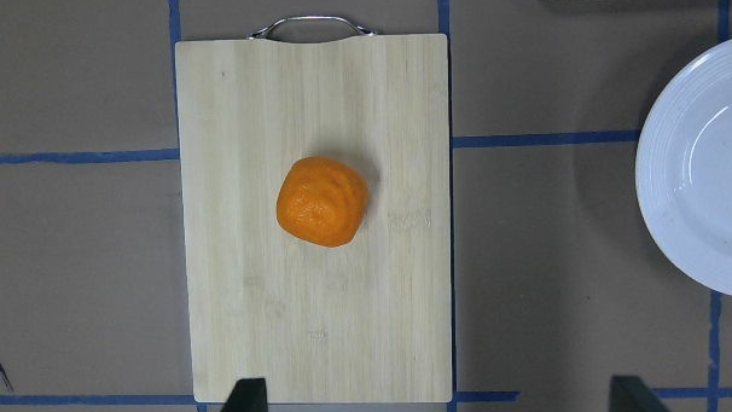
Suppose the image is mirrored across its vertical midline. Is the plate at (704, 155) then left or right of centre? Left
Is the horizontal gap from the plate at (704, 155) to the right edge bigger than half the image width? No
